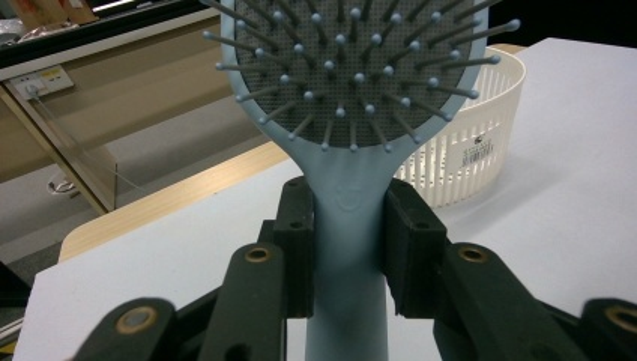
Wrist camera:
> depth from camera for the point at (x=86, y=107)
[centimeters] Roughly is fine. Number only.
137
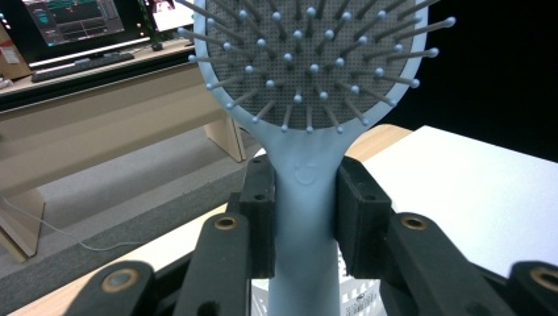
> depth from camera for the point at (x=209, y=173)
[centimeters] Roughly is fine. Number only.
188
